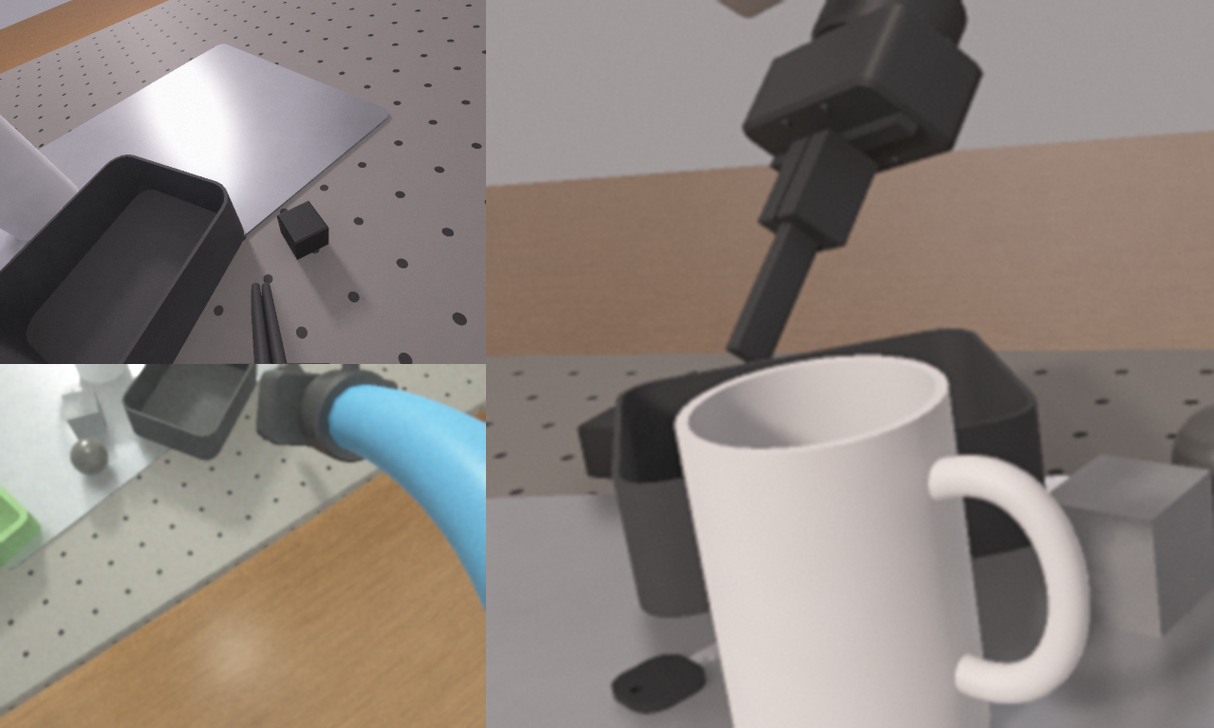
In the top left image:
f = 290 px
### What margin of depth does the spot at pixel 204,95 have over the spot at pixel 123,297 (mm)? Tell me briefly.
By about 153 millimetres.

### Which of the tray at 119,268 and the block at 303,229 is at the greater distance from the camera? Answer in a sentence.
The tray, it's more distant.

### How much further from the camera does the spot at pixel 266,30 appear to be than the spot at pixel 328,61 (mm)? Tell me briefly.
Approximately 92 millimetres.

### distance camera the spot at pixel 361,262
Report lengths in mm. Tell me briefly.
Depth: 194 millimetres.

